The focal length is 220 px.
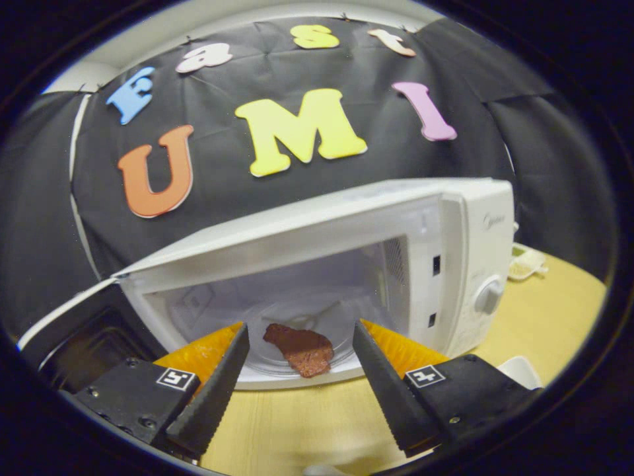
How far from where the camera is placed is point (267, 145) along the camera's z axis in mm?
570

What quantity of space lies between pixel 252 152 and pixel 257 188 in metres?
0.133

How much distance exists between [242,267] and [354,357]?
8.60 inches

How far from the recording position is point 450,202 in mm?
154

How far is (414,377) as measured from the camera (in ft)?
0.213

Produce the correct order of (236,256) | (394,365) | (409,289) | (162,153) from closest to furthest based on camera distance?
(394,365)
(236,256)
(409,289)
(162,153)

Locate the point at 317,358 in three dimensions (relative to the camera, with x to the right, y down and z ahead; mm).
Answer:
(6, 184, 241)

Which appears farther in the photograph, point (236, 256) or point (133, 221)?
point (133, 221)

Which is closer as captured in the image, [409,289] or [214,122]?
[409,289]

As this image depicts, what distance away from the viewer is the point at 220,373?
0.076 meters

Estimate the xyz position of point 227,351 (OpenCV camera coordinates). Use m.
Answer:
(-0.051, 0.076, 0.099)

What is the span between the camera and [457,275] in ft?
0.539

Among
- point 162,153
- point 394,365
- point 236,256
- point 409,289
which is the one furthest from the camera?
point 162,153

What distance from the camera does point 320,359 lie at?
23.9cm

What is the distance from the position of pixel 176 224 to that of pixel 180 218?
27 mm

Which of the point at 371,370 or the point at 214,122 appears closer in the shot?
the point at 371,370

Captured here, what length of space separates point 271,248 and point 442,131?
0.794 m

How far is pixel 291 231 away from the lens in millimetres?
149

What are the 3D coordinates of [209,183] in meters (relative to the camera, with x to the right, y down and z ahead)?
(-0.321, -0.191, 0.555)

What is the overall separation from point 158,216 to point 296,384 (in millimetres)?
659

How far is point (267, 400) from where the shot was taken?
0.212 metres

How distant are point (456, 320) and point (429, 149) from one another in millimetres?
650

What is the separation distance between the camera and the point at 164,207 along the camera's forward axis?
21.02 inches
